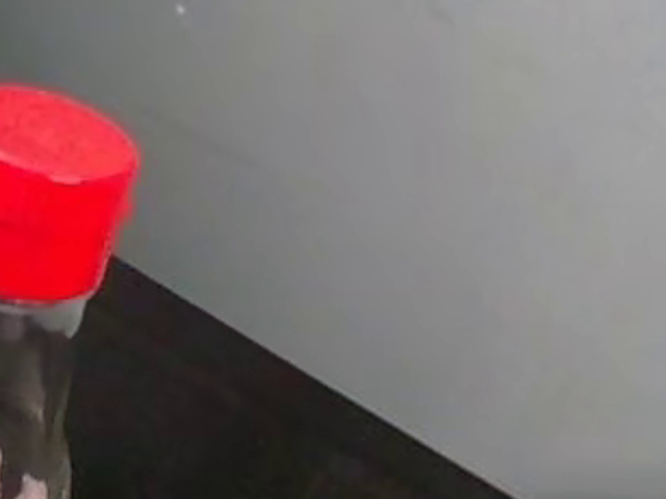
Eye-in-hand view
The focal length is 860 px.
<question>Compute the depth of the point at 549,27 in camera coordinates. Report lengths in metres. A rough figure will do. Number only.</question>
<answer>0.62</answer>
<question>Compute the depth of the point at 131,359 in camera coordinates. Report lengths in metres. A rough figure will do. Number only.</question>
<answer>0.36</answer>
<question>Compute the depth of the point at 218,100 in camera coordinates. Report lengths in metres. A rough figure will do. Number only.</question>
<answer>0.72</answer>
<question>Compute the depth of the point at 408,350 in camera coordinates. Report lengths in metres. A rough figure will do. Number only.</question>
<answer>0.74</answer>
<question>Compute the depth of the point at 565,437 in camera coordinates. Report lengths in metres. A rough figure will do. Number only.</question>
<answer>0.72</answer>
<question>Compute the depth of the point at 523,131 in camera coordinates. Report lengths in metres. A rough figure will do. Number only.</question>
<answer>0.65</answer>
